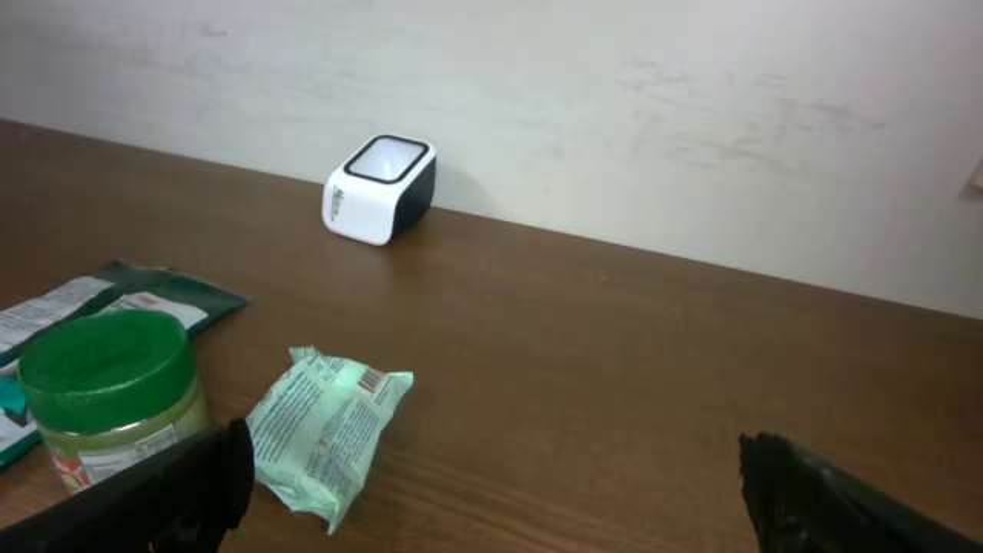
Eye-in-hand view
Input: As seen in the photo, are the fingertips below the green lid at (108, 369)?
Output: yes
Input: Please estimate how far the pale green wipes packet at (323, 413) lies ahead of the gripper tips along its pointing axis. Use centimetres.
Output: 14.7 centimetres
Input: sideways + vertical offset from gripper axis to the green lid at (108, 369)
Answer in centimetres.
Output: 15.9 centimetres to the left, 5.1 centimetres down
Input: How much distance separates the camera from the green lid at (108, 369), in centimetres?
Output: 20.7 centimetres
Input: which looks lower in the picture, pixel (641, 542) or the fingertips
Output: pixel (641, 542)
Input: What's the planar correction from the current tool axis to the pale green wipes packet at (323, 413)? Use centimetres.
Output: 9.2 centimetres to the left, 11.4 centimetres down
